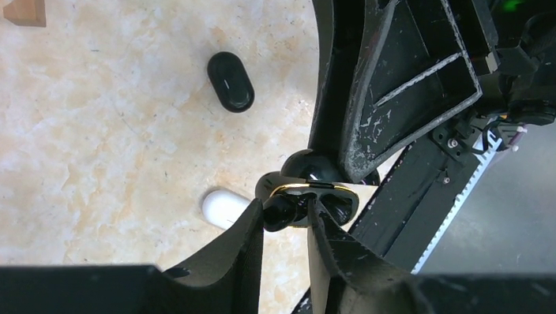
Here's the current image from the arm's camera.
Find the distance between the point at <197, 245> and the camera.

0.396 m

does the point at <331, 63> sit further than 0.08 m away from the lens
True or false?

True

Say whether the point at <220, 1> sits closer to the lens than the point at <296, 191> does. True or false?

False

